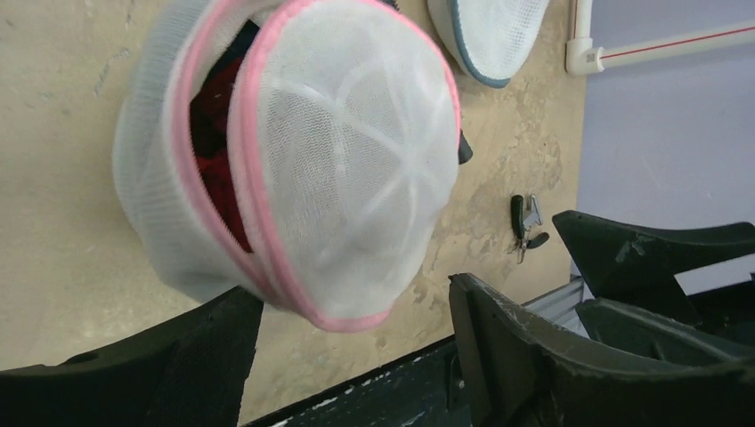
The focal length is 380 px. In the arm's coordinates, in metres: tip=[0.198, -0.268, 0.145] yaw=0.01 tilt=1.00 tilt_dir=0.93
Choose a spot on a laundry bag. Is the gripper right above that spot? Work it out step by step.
Laundry bag: at (339, 128)
Going straight down, the gripper lands at: (226, 239)
Error right in the image ≈ -0.011 m (measured parallel to the ground, though from here the point appears right of the landing spot)
Error up in the image ≈ 0.057 m
Image right, in the arm's axes = (cos(yaw), sin(yaw)) = (cos(0.01), sin(0.01)) = (1.000, 0.010)
Image up, in the arm's axes = (-sin(yaw), cos(yaw)) = (-0.010, 1.000)
Move = error right * image right + error up * image up = -0.011 * (1.000, 0.010) + 0.057 * (-0.010, 1.000) = (-0.012, 0.057) m
Goal = tip + move = (0.198, -0.268) + (-0.012, 0.057) = (0.186, -0.211) m
Distance to move = sqrt((-0.012)^2 + 0.057^2) = 0.058 m
Lined up (within 0.02 m)? 0.058 >= 0.02, so no
